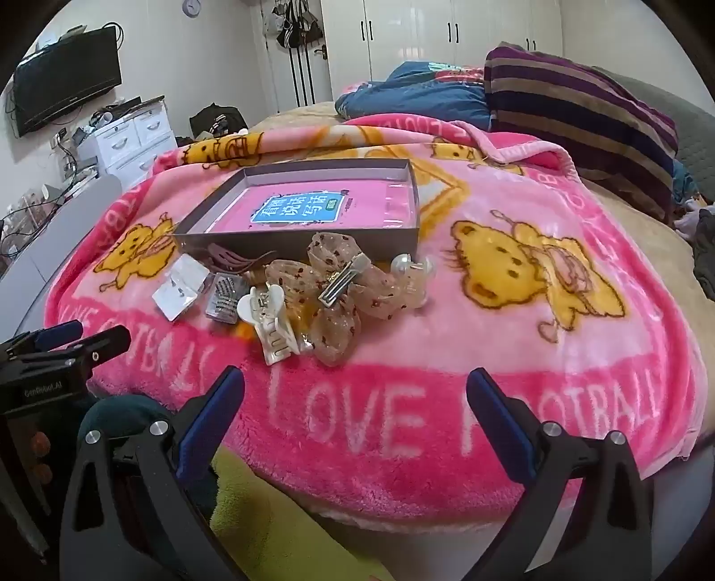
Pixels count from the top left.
Q1. Point column 229, row 133 from point column 170, row 323, distance?
[A] 2.248 meters
[B] 0.654 meters
[C] 1.489 meters
[D] 0.987 meters
A1. A

Q2. What's the distance from my viewpoint to point column 170, row 323?
[A] 0.495 meters
[B] 0.160 meters
[C] 0.340 meters
[D] 0.234 meters
A2. D

Q3. Point column 327, row 427 is how far from the camera?
[A] 0.181 meters
[B] 0.099 meters
A3. A

Q4. Estimate depth: point column 229, row 133.
[A] 1.804 meters
[B] 3.649 meters
[C] 7.381 meters
[D] 0.892 meters
A4. A

Q5. Please determine how far apart point column 327, row 427 and point column 251, row 135 are.
[A] 1.136 meters
[B] 2.101 meters
[C] 0.614 meters
A5. C

Q6. camera to point column 431, row 456 distance pls
[A] 0.156 meters
[B] 0.089 meters
A6. A

